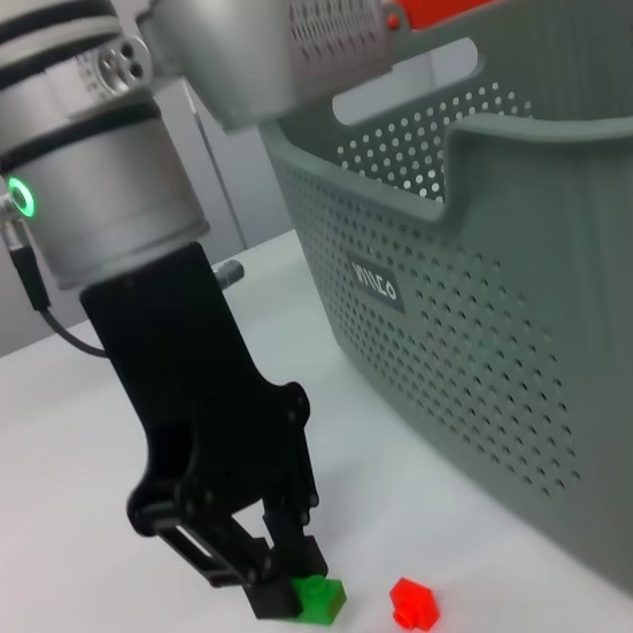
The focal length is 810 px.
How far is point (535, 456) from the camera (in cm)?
31.6
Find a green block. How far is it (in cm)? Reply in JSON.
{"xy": [321, 597], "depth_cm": 33.7}
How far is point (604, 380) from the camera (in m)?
0.25
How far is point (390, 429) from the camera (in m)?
0.45
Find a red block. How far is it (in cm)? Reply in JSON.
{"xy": [413, 604], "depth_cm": 32.8}
